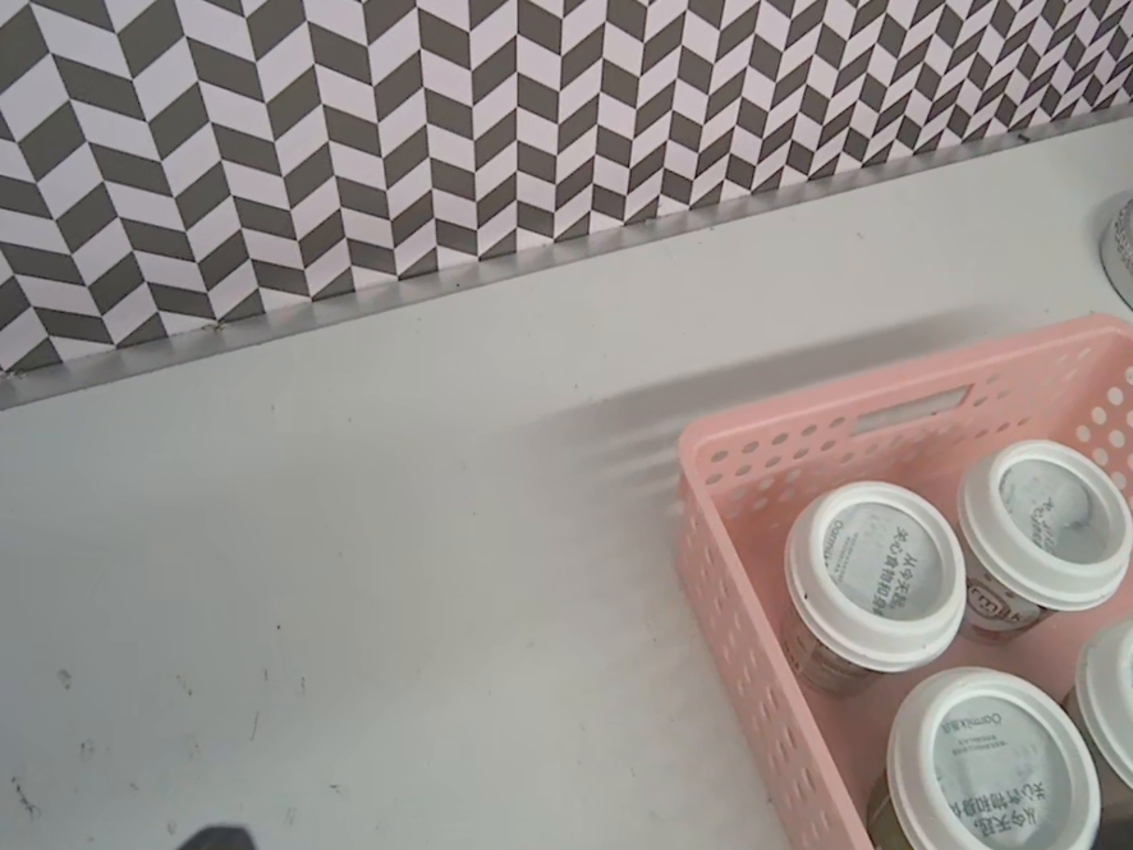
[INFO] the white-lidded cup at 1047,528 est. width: 2.8 inches
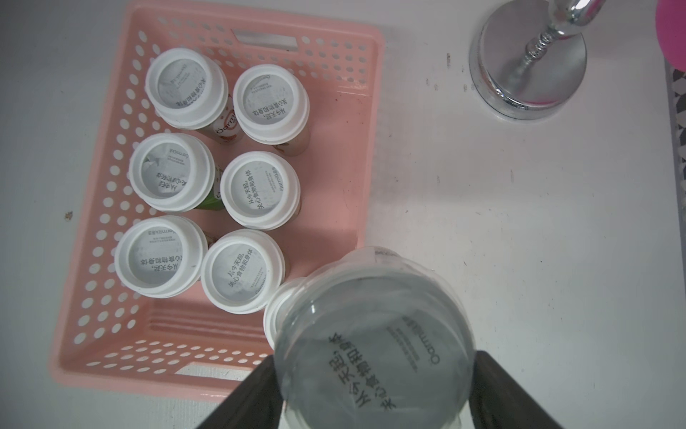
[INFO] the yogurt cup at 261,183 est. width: 2.9 inches
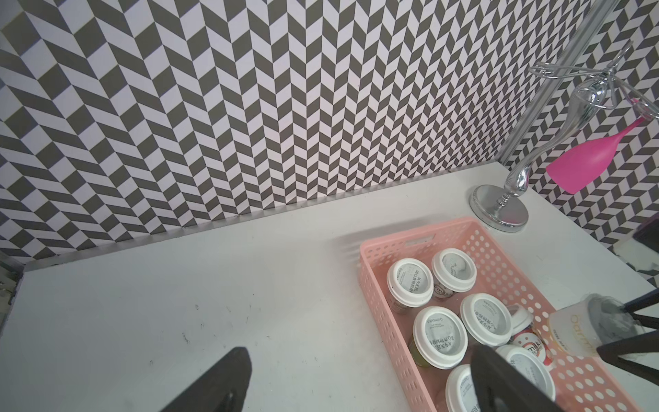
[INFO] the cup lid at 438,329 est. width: 2.9 inches
